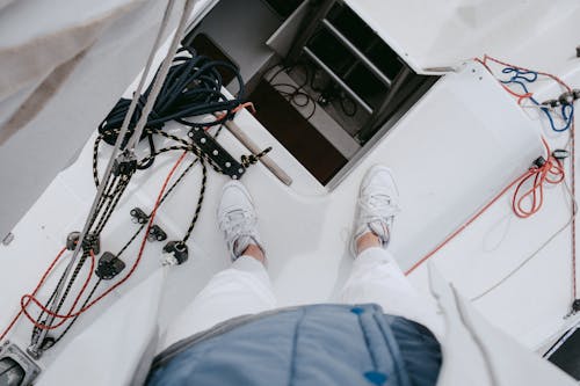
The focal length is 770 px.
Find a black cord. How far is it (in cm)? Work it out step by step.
Position in the image: (180, 99)
Edges: (100, 132), (239, 72)
Span in the image = √((239 − 100)² + (132 − 72)²) = 151 px
Actual span ≈ 42.3 cm
Depth = focal length × actual span / span in the image = 770 × 42.3 / 151 = 215.7 cm
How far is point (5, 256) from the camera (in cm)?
205.6
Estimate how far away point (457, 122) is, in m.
2.164
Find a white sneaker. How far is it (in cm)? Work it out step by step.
Position in the image: (376, 205)
Edges: (355, 255), (384, 166)
Span in the image = √((384 − 355)² + (255 − 166)²) = 94 px
Actual span ≈ 25.9 cm
Depth = focal length × actual span / span in the image = 770 × 25.9 / 94 = 212.2 cm
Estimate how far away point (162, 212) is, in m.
2.125
